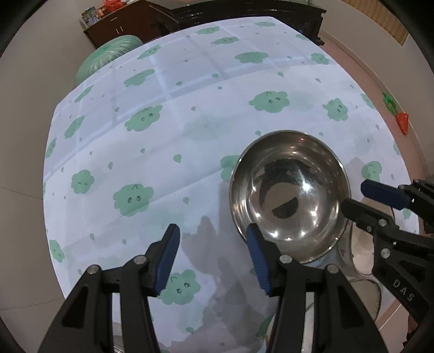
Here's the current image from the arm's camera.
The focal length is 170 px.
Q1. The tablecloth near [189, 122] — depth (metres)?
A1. 0.23 m

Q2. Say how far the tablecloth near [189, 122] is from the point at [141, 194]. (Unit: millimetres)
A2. 124 mm

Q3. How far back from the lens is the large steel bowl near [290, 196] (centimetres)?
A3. 16 cm

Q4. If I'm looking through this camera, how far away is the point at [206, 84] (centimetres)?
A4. 24 cm

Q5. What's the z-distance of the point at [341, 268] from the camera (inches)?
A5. 6 in

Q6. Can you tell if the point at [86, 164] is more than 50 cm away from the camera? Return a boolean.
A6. false

